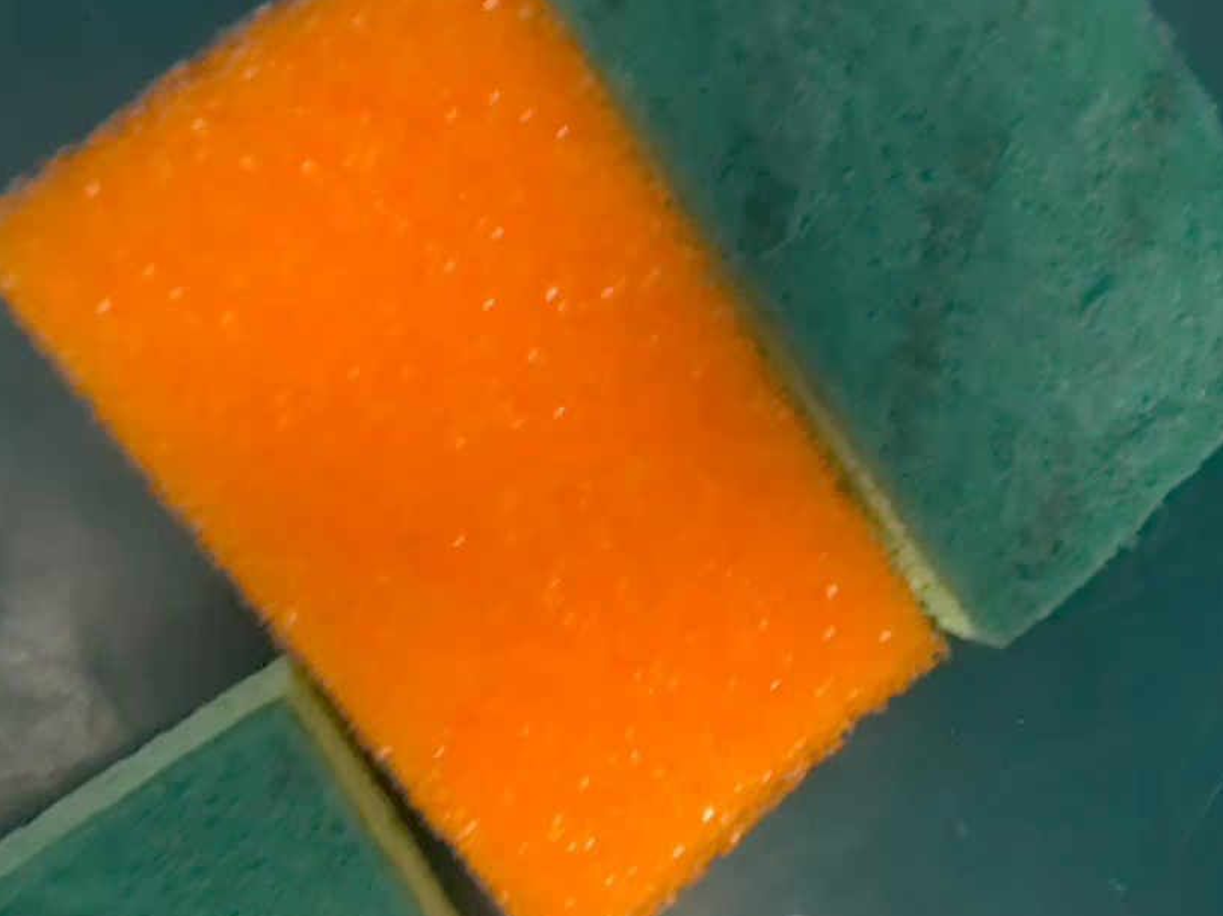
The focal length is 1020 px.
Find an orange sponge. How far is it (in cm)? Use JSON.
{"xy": [363, 279], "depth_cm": 12.1}
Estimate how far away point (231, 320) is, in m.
0.118
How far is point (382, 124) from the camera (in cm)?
11.9
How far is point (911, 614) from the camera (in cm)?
14.0
